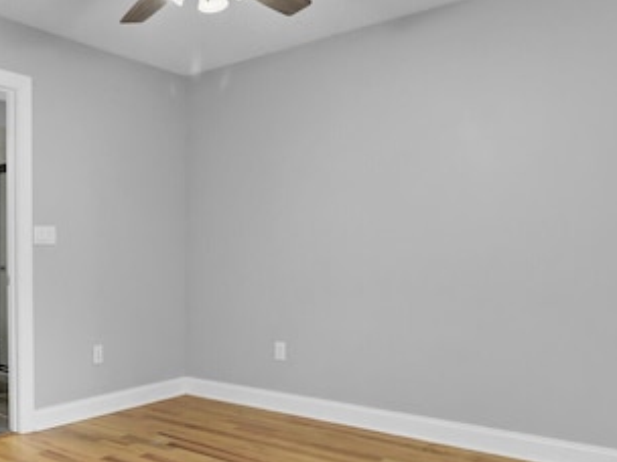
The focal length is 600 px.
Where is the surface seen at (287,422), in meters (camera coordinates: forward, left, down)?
(3.91, 0.15, 1.26)

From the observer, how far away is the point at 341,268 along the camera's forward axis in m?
4.04

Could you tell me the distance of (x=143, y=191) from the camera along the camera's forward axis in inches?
170

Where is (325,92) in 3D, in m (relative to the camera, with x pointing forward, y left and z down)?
(4.14, -0.08, -0.91)

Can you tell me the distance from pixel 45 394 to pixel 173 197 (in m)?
1.81

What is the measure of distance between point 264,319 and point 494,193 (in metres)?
1.70

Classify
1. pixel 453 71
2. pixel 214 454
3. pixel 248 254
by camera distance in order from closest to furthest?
pixel 214 454
pixel 453 71
pixel 248 254

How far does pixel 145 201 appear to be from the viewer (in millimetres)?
4332

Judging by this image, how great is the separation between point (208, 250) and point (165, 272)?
38 cm

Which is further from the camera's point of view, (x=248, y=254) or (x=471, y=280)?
(x=248, y=254)

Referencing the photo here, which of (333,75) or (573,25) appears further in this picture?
(333,75)

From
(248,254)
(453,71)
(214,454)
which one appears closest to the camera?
(214,454)

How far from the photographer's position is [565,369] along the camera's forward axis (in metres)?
3.35

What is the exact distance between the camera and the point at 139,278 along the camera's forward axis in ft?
13.9

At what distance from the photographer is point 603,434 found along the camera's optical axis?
324 centimetres

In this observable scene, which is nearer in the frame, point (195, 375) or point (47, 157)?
point (47, 157)

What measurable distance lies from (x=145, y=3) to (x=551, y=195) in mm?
2257

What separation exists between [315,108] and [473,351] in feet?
6.03

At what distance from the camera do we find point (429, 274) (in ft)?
12.3

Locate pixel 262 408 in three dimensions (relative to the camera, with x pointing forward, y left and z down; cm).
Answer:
(422, 34, 127)

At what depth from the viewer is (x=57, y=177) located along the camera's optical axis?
3.65 meters

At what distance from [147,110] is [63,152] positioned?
2.83ft

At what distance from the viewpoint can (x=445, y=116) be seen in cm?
374
